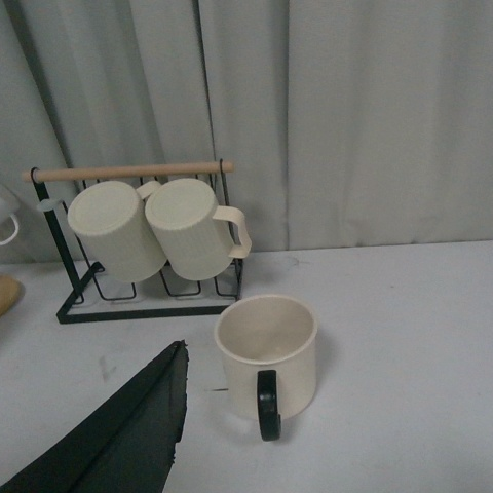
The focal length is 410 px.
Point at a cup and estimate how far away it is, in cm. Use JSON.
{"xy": [266, 333], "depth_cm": 43.3}
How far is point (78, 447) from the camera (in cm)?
6.6
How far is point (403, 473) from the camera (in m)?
0.335
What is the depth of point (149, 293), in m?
0.541
